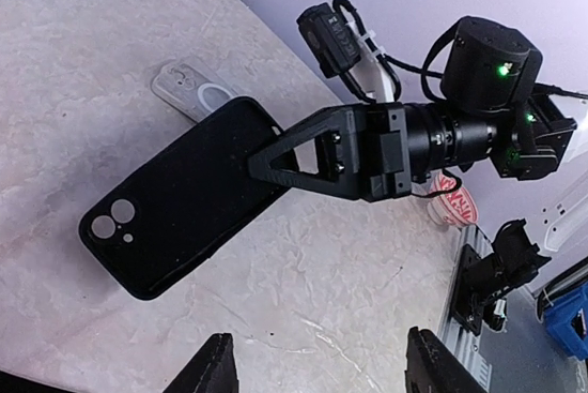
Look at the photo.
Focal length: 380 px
**Question:** What's the forward offset of the black phone at (164, 221) from the fingertips along the tool axis?
**Answer:** 0.128 m

**Question:** side-to-side offset of the black phone at (164, 221) from fingertips
**Answer:** Left: 0.100 m

